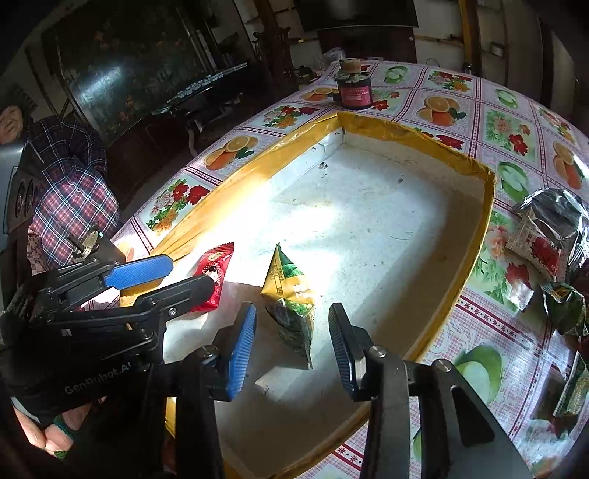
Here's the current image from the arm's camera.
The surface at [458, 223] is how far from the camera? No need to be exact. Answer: 0.15 meters.
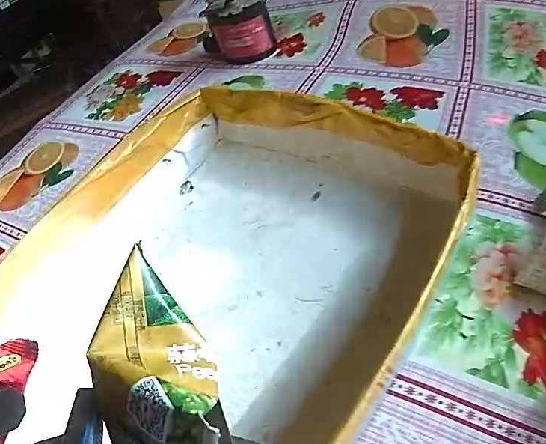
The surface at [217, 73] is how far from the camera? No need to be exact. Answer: 0.41 meters.
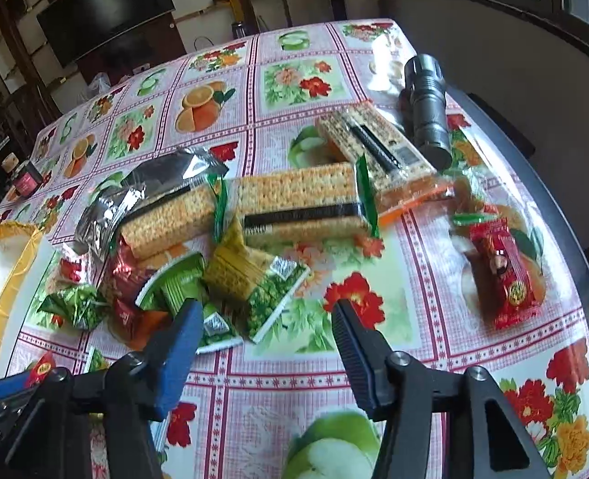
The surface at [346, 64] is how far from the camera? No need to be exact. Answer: 0.30 meters.
